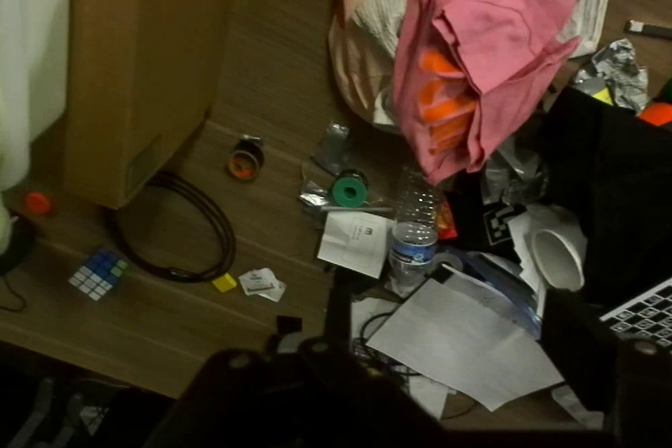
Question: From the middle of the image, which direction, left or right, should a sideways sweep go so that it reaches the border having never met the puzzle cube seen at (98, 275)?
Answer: right

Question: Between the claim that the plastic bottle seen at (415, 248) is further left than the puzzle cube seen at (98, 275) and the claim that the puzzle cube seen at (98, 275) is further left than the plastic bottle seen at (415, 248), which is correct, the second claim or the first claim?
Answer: the second claim

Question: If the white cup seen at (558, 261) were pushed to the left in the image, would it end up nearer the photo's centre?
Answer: yes

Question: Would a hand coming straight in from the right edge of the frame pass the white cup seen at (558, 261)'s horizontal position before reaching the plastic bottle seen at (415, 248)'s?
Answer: yes

